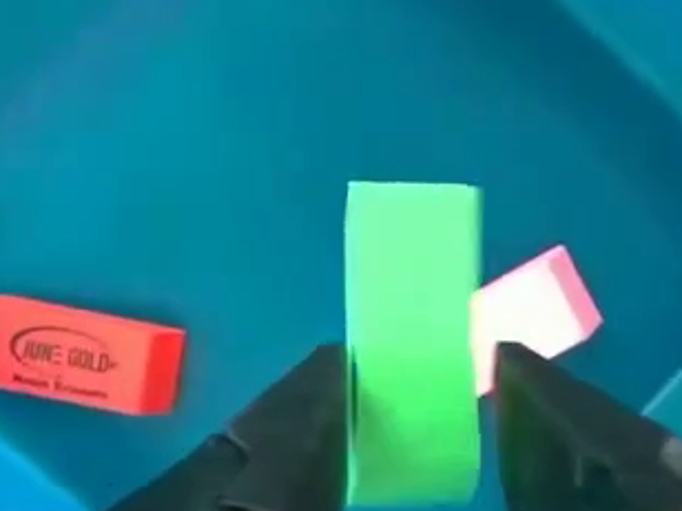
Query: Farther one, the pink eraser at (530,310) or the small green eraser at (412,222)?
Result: The pink eraser is more distant.
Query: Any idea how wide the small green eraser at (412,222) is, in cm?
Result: It measures about 1.7 centimetres.
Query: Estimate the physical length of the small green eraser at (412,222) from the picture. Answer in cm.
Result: Around 4.4 centimetres, longest side.
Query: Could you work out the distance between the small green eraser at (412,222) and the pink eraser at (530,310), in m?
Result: I get 0.070 metres.
